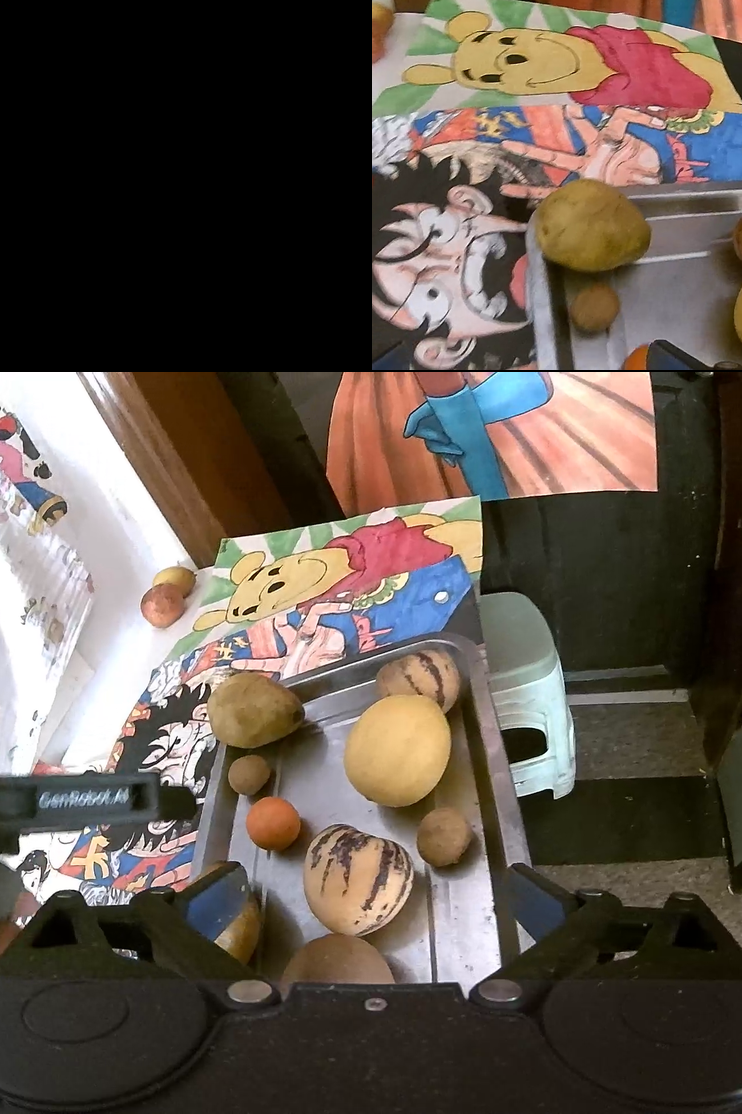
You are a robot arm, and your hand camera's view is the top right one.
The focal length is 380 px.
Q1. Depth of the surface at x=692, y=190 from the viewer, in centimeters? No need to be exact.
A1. ~27 cm.

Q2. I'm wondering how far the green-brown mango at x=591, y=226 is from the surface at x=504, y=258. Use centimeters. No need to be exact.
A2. ~7 cm.

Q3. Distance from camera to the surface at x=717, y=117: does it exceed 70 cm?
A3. No.

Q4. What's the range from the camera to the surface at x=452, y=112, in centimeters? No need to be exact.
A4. ~31 cm.

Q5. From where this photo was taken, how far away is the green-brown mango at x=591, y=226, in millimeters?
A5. ~209 mm.

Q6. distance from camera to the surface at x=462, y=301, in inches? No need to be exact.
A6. ~9 in.

